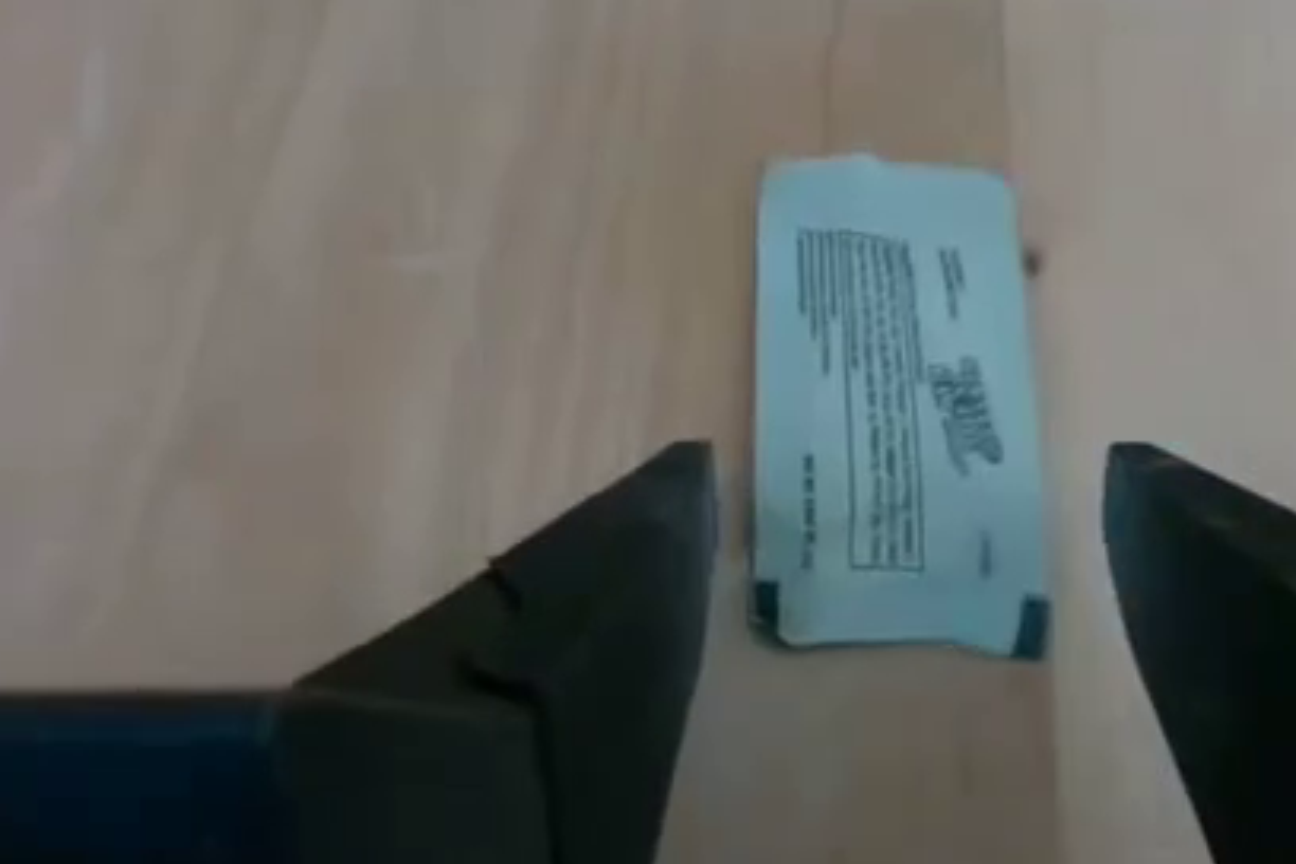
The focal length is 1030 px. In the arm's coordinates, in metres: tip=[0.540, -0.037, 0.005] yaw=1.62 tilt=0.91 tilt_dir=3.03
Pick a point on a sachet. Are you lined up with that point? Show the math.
Sachet: pixel (894, 405)
Where the gripper would land, going straight down: (895, 491)
Offset right in the image ~ -0.001 m
Offset up in the image ~ 0.010 m
Image right, in the arm's axes = (cos(yaw), sin(yaw)) = (cos(1.62), sin(1.62)) = (-0.049, 0.999)
Image up, in the arm's axes = (-sin(yaw), cos(yaw)) = (-0.999, -0.049)
Move = offset right * image right + offset up * image up = -0.001 * (-0.049, 0.999) + 0.010 * (-0.999, -0.049) = (-0.010, -0.001) m
Goal = tip + move = (0.540, -0.037) + (-0.010, -0.001) = (0.530, -0.038) m
Length of the move = sqrt((-0.010)**2 + (-0.001)**2) = 0.010 m
Lined up (within 0.02 m)? 0.010 < 0.02, so yes
